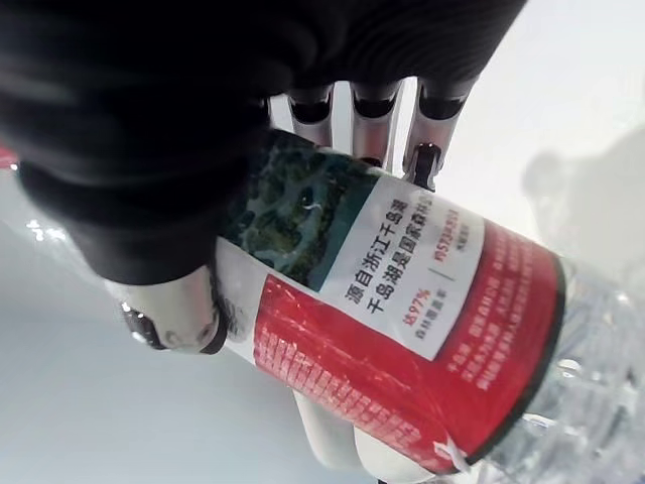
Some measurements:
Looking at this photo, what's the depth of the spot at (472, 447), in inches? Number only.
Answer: 2.9
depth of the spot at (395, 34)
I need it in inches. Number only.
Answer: 2.1
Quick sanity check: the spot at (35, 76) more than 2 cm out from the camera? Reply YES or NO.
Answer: YES
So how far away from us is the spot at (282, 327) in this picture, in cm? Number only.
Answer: 8.1
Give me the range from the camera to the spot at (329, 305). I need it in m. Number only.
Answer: 0.078
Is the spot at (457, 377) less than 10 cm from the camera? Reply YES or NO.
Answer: YES
